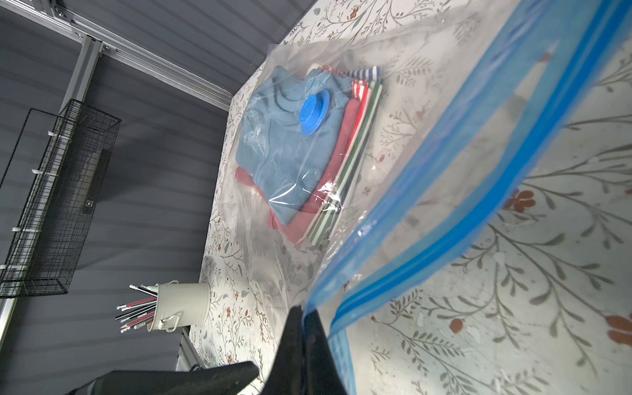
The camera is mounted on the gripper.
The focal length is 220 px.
**Question:** What's the distance to pixel 228,27 from the camera position, in cm? No need to be exact. Tell me briefly.
**Answer:** 55 centimeters.

**Question:** Checking: how far is pixel 174,135 from my camera right now, in cm? No need to be exact. Tell me briefly.
**Answer:** Roughly 69 centimeters from the viewpoint.

**Question:** How much distance separates the camera from pixel 206,336, in cm? No need to be exact. Answer in a sentence.
**Answer:** That's 52 centimeters.

**Question:** Not the pixel distance, the real one: how far is pixel 558,350 from pixel 228,27, in cm? No need to be exact. Tell me briefly.
**Answer:** Around 71 centimeters.

**Question:** For my depth test, please say which of pixel 50,145 and pixel 136,142 is the farther object. Answer in a sentence.
**Answer:** I'd go with pixel 136,142.

